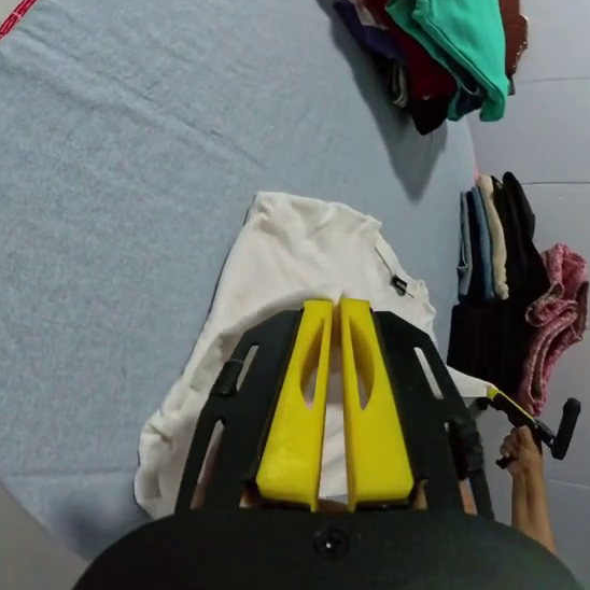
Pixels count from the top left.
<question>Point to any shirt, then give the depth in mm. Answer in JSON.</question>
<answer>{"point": [283, 288], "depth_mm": 287}</answer>
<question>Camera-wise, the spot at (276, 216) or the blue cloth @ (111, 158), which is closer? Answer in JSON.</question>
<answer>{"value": "blue cloth @ (111, 158)"}</answer>
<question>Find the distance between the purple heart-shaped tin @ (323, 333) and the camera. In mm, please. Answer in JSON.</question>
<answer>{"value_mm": null}</answer>
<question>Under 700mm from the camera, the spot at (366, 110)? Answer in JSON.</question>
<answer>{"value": true}</answer>
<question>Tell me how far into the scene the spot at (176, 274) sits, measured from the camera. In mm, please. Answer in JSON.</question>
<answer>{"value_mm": 226}</answer>
